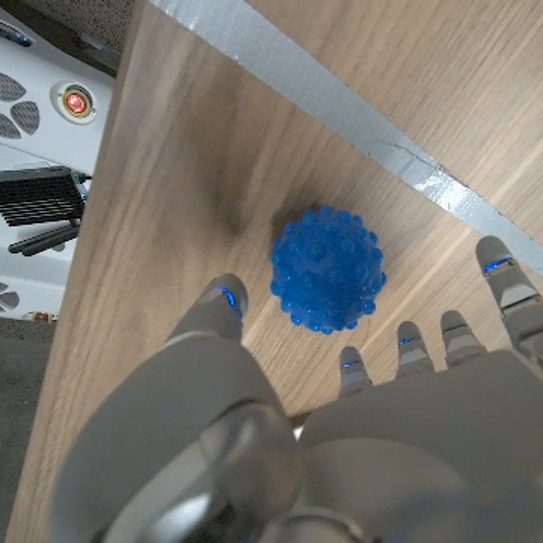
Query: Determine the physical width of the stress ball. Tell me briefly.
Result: Maybe 2.2 inches.
